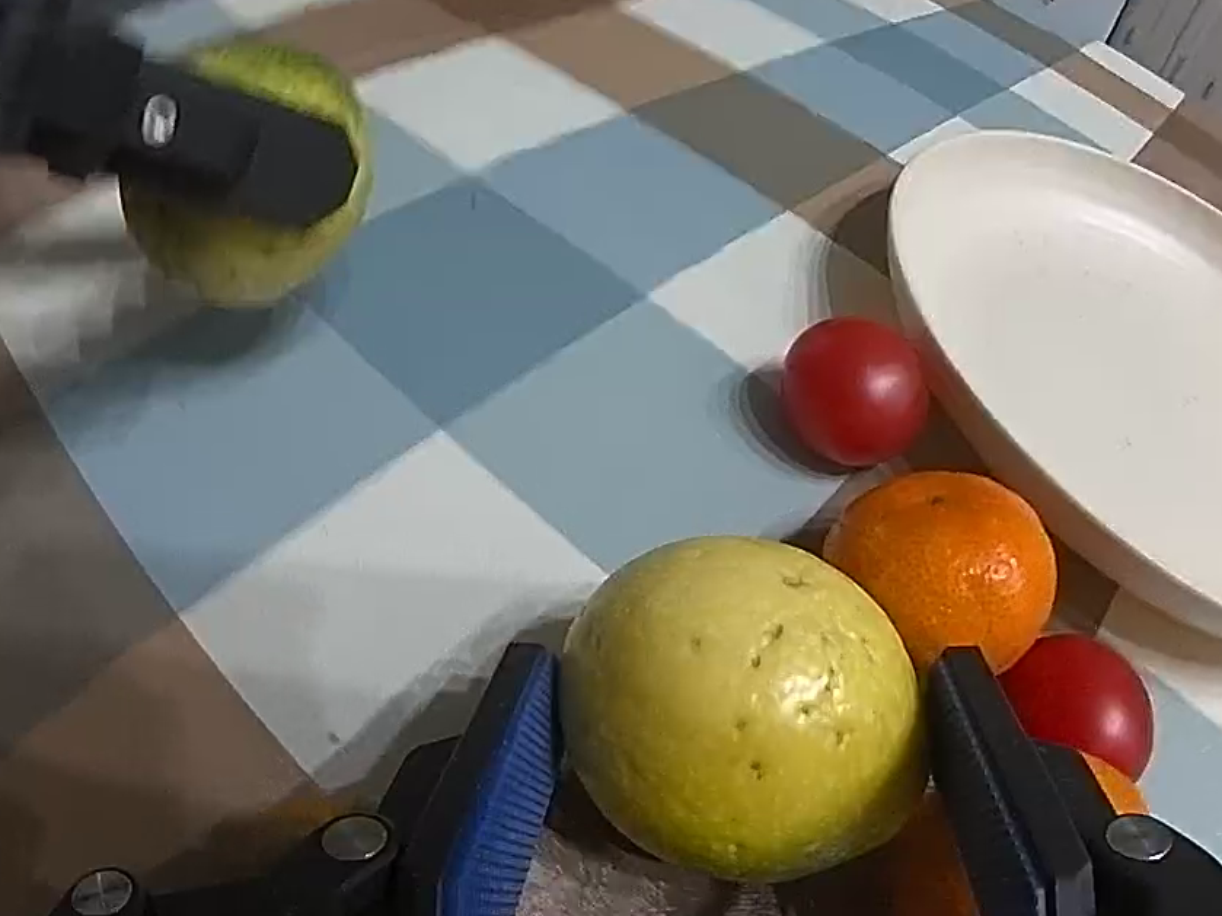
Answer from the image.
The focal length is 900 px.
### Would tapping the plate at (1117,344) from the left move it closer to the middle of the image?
no

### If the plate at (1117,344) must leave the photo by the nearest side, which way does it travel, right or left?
right

